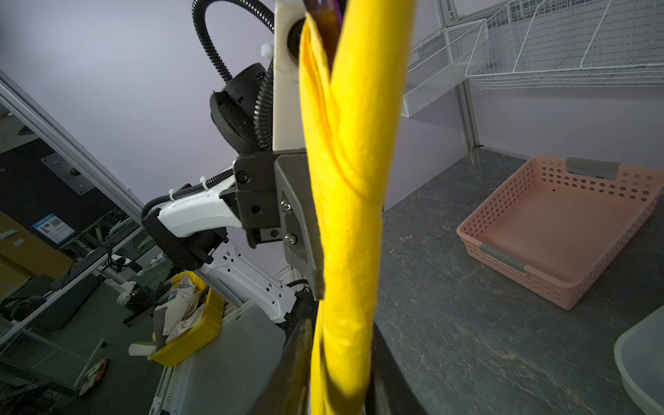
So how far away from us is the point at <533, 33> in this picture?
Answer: approximately 52.1 cm
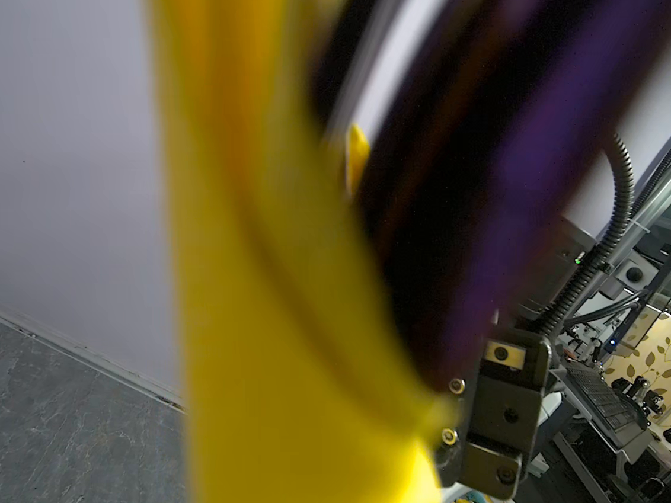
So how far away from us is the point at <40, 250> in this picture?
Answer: approximately 62.7 cm
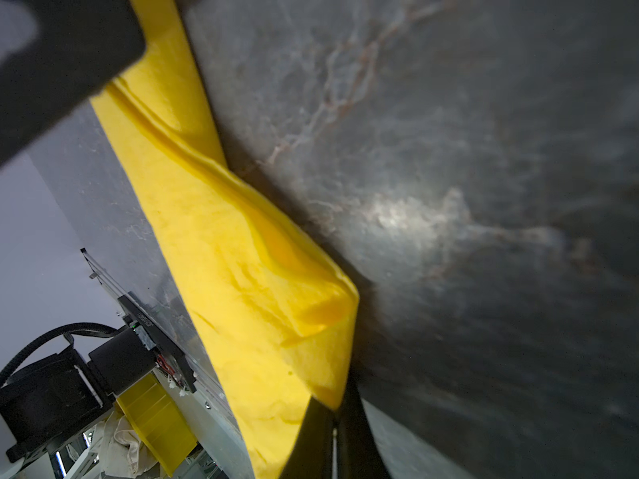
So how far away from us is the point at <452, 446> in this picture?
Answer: approximately 7.6 cm
